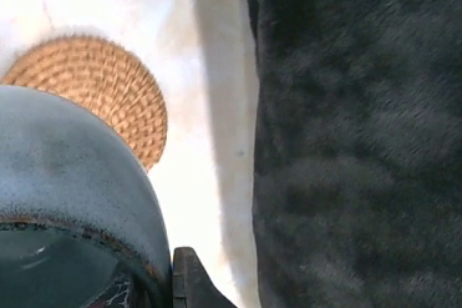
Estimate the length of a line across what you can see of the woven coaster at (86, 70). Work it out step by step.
True span ≈ 8.5 cm
Opposite edges: (34, 48), (165, 126)
Span in the image = √((165 - 34)² + (126 - 48)²) = 152 px
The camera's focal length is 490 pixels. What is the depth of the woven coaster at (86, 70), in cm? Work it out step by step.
Depth = focal length × true span / span in the image = 490 × 8.5 / 152 = 27.4 cm
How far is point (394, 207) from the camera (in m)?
0.193
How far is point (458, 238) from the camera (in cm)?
17.2
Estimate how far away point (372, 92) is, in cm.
18.4
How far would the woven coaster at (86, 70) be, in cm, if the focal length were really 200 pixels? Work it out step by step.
Depth = focal length × true span / span in the image = 200 × 8.5 / 152 = 11.2 cm
